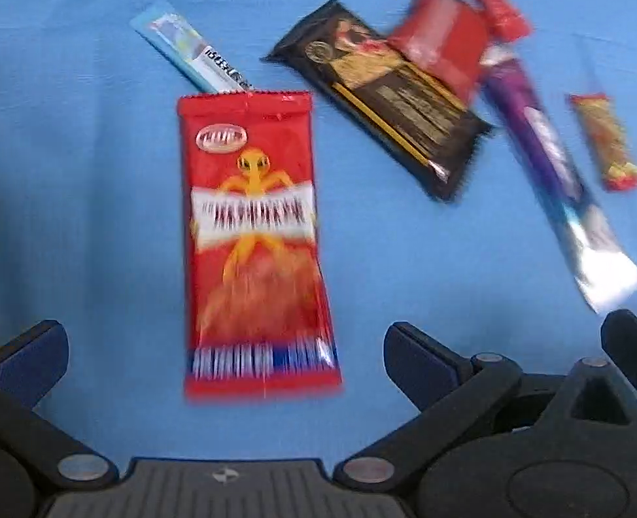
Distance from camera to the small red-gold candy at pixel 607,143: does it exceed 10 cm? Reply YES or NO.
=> YES
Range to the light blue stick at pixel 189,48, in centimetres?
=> 23.0 cm
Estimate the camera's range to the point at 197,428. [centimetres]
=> 19.6 cm
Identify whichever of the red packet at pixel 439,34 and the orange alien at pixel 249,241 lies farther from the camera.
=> the red packet
